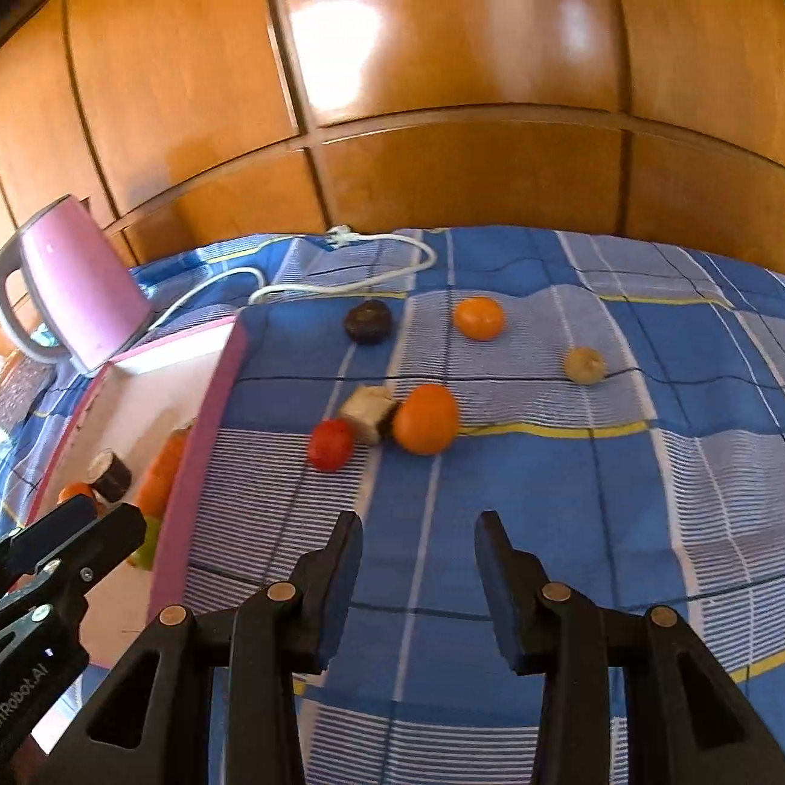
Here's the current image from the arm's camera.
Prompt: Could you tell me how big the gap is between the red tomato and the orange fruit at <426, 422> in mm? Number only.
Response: 26

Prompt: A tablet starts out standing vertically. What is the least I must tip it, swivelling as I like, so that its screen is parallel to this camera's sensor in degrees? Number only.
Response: 42

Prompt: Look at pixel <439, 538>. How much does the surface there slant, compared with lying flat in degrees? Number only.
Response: 0

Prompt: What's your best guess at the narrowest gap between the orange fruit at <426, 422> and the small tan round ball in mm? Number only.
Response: 84

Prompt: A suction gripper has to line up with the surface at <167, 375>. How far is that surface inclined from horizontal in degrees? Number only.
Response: 5

